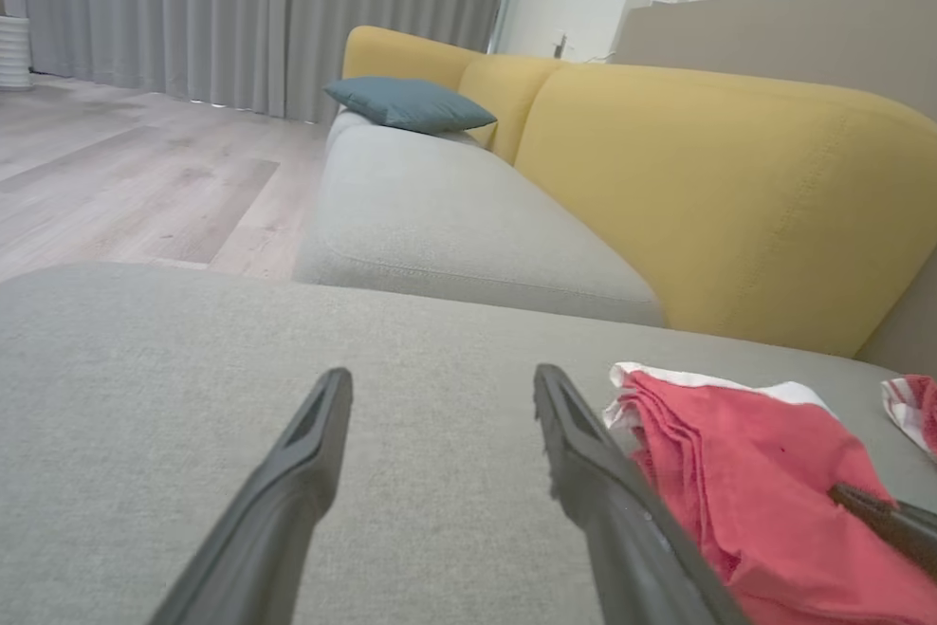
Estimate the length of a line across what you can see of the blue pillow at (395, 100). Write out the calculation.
True size ~ 64.5 cm
Endpoints: (325, 87), (495, 120)
Size in pixels = sqrt((495 - 325)**2 + (120 - 87)**2) = 173 px
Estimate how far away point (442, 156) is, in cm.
117.8
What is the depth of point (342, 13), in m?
3.094
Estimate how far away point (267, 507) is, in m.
0.068
